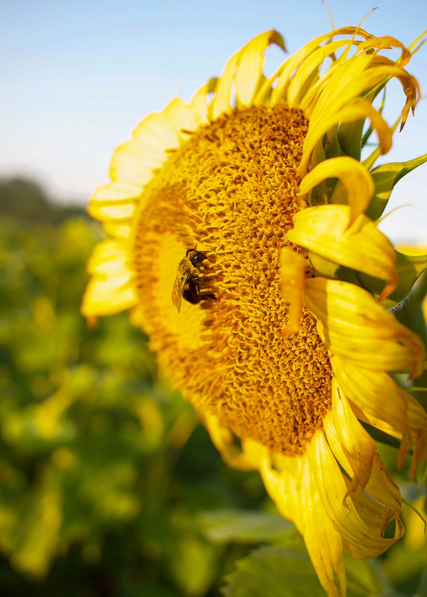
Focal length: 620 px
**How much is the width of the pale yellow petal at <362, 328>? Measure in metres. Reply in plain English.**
The pale yellow petal at <362, 328> is roughly 0.016 meters across.

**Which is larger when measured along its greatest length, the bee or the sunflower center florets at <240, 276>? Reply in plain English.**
The larger object between the bee and the sunflower center florets at <240, 276> turns out to be the sunflower center florets.

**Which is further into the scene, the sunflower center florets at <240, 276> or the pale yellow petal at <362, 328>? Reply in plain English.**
Of the sunflower center florets at <240, 276> and the pale yellow petal at <362, 328>, the camera is farther from the sunflower center florets.

